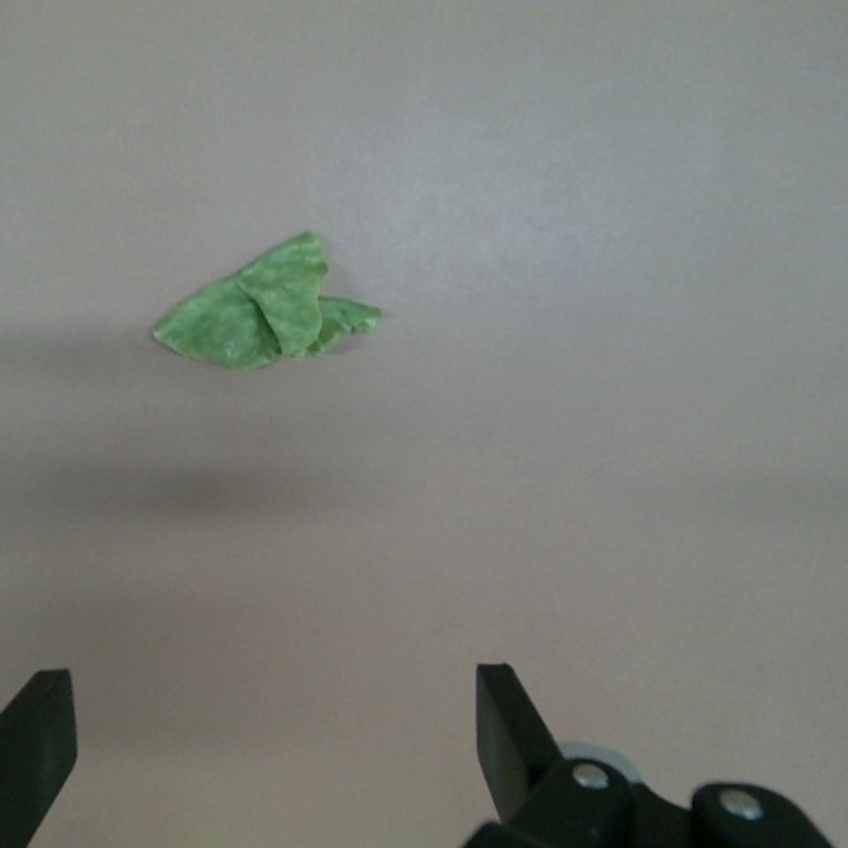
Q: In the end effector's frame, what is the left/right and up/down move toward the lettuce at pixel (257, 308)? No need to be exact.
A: Left: 3 cm, up: 10 cm.
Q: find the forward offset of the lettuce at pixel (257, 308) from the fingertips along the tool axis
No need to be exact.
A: Approximately 29 cm.
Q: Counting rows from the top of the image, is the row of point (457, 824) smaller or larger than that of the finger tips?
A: Larger.
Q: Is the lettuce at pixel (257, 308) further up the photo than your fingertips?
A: Yes.
